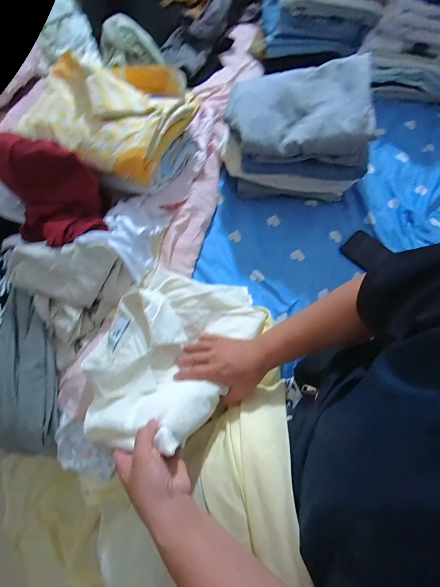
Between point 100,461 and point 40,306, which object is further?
point 40,306

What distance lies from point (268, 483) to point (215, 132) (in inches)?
29.93

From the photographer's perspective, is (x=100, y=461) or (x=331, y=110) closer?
(x=100, y=461)

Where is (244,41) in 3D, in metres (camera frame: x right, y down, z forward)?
(0.075, -0.785, 0.849)

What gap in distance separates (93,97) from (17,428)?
617mm

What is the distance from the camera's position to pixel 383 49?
731 mm

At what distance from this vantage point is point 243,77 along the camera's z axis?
32.60 inches

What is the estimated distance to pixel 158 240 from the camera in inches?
22.56

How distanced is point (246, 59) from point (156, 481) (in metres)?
1.079

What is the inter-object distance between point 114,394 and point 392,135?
3.027 feet

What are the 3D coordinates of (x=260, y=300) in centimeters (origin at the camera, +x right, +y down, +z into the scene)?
(8.4, 1.4, 56.8)

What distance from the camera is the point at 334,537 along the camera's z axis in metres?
0.239

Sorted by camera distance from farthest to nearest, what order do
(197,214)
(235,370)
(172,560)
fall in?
(197,214), (235,370), (172,560)

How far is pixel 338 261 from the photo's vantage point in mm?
613

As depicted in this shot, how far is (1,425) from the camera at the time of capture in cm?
47.2

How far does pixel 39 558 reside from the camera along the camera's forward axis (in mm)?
713

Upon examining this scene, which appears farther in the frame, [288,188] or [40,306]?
[288,188]

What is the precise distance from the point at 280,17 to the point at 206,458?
1093mm

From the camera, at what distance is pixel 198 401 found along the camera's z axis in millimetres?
379

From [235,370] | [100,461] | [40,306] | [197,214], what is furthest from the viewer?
[197,214]

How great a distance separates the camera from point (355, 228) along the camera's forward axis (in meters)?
0.646

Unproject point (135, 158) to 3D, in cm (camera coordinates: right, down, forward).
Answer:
(-15.3, -24.5, 49.4)

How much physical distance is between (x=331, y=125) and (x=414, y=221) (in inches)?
13.15
